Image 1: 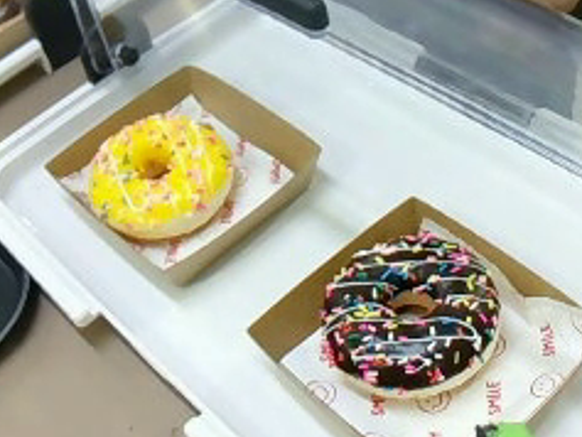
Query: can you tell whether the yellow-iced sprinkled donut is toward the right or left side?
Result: Left
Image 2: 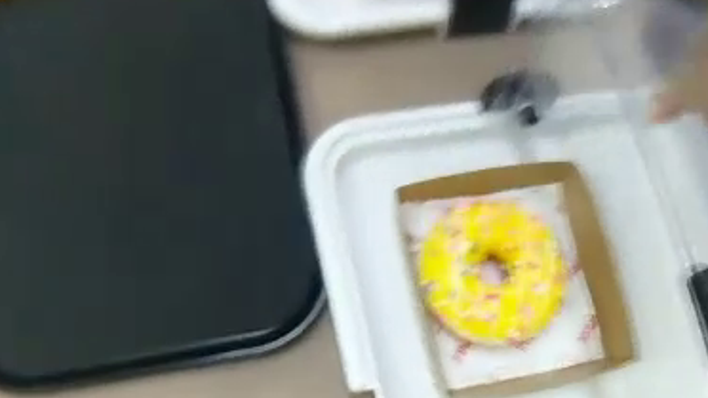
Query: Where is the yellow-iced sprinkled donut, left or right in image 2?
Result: Right
